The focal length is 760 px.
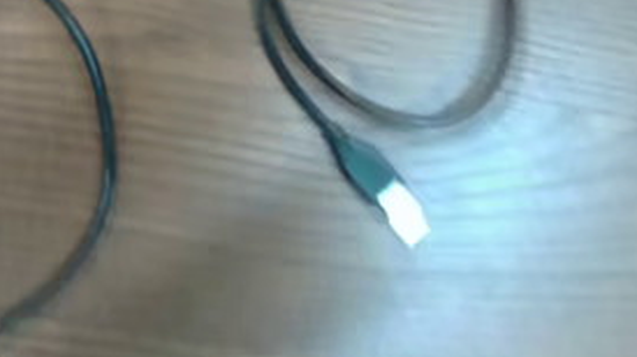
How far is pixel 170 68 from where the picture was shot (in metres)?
0.311

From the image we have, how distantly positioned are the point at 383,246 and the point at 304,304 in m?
0.040

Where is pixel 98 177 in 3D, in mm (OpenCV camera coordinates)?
(-88, -1, 310)

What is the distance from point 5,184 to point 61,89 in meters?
0.043

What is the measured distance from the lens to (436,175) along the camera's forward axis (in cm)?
31.5

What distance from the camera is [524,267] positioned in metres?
0.317

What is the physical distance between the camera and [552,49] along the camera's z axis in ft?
1.041

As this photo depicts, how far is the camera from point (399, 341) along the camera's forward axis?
31.5 centimetres

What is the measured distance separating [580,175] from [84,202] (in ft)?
0.676

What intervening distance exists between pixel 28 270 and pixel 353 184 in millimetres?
133

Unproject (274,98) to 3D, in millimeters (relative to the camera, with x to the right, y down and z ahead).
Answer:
(-18, -33, 313)

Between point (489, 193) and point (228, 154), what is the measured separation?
110mm

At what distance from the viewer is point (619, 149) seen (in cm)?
31.8

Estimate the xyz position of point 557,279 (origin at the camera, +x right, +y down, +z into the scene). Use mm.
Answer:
(101, 42, 317)

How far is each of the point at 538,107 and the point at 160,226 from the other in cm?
16.5

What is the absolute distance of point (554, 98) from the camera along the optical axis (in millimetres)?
317

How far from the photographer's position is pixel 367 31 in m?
0.314

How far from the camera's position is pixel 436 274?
315 mm
